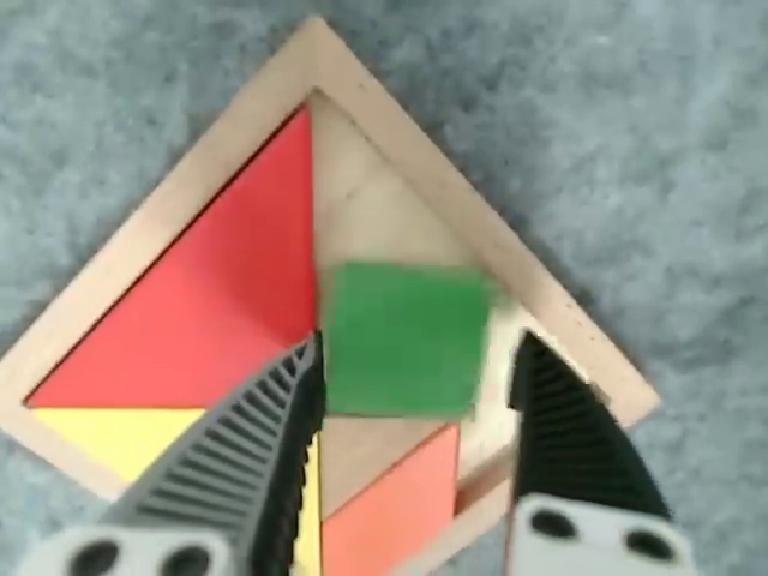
Prompt: width check, the green square vs 7 cm: is it wider
Response: Nope

Prompt: Could you work out the distance between the red triangle located at (228,299) and the yellow triangle located at (121,438), in centimeters? Roughly is fine.
Response: 5 cm

Prompt: In terms of depth, which comes first from the camera: the yellow triangle located at (121,438) or the green square?
Response: The green square

